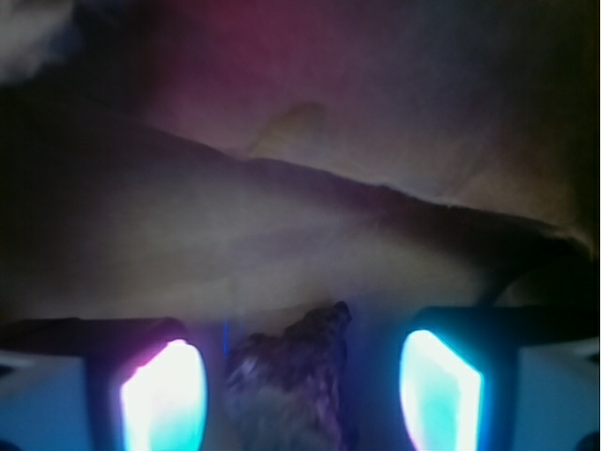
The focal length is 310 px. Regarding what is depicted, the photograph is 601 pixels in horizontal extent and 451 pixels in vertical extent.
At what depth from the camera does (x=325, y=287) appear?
94 mm

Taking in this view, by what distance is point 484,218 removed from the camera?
0.096 metres

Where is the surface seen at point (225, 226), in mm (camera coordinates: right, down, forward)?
(-18, -1, 95)

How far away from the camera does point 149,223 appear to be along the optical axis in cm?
9.4

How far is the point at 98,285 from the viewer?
90mm

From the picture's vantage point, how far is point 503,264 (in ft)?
0.309

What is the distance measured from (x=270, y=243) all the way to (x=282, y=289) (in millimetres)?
14

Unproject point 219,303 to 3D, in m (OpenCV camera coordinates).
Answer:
(-0.020, 0.022, 0.092)

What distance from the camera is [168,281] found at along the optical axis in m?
0.092

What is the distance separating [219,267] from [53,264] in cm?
5.0

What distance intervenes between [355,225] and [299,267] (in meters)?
0.022

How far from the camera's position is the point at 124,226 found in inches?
3.66

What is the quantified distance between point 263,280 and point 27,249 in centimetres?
7.3

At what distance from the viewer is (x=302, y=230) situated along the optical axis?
3.77 inches

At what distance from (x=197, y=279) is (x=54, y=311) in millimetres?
44

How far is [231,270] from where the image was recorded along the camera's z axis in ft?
0.308

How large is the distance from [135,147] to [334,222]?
0.068 meters

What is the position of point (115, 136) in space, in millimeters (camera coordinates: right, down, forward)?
(-55, -30, 97)
